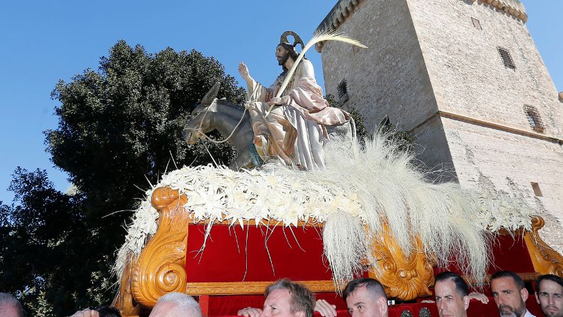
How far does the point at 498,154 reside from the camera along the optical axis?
48.0 ft

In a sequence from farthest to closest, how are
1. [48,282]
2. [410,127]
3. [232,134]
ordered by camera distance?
[410,127] → [48,282] → [232,134]

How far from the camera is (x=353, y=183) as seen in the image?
3.27m

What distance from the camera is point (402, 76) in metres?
16.2

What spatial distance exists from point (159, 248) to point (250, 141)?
140 inches

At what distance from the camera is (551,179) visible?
15452 mm

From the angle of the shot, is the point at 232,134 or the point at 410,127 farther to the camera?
the point at 410,127

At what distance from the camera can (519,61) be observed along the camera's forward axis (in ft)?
60.7

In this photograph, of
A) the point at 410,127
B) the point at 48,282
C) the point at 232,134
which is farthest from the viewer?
the point at 410,127

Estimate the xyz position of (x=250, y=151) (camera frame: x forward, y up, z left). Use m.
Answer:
(5.82, 0.11, 0.41)

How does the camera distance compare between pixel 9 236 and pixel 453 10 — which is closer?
pixel 9 236

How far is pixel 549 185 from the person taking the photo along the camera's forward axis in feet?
49.9

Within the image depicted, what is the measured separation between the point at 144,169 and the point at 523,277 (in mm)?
11108

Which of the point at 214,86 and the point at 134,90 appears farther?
the point at 134,90

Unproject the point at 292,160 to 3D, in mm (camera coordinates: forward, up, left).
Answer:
(4748, -21, -134)

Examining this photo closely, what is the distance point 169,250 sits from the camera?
2.57 meters

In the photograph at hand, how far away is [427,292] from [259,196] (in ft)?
4.97

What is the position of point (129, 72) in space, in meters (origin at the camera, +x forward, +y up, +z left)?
(13.15, 2.65, 4.60)

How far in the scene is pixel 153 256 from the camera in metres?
2.53

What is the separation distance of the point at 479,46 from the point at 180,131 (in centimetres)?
1297

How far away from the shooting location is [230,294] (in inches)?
107

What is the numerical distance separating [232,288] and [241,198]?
0.55 m

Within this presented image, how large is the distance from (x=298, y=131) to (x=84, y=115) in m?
10.2
